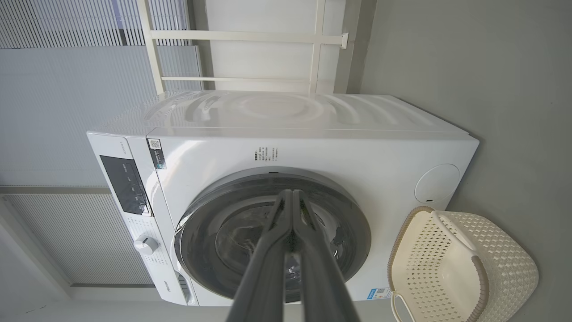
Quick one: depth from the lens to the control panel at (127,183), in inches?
16.9 in

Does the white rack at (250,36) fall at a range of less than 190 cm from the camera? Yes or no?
Yes

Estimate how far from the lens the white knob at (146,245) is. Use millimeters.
490 mm

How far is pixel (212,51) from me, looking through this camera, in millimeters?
895 mm

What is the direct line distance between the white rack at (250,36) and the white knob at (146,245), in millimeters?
725 mm

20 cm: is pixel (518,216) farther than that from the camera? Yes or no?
Yes

